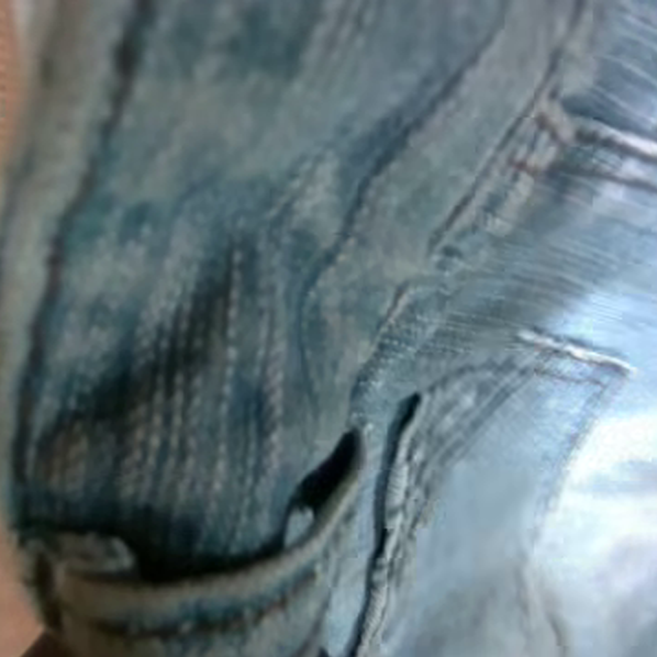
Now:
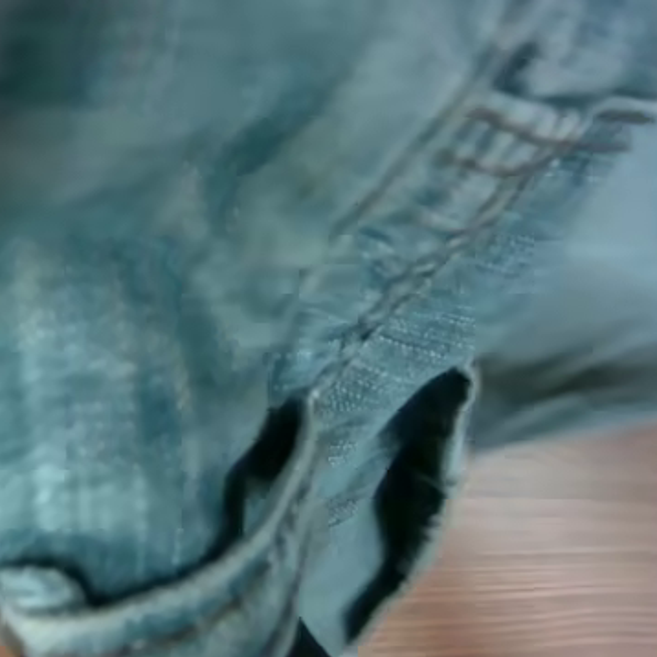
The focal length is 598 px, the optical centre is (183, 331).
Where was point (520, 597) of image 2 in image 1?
out of view
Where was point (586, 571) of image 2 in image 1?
out of view
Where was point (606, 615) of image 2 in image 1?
out of view
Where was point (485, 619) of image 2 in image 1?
out of view
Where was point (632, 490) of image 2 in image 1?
out of view
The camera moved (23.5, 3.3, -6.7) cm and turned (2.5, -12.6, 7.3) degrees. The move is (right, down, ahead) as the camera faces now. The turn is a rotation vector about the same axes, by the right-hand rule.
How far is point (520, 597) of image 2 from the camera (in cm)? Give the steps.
In image 1: out of view, so can't triangulate
Estimated depth ≈ 35.0 cm
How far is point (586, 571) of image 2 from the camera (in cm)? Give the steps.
In image 1: out of view, so can't triangulate
Estimated depth ≈ 35.0 cm
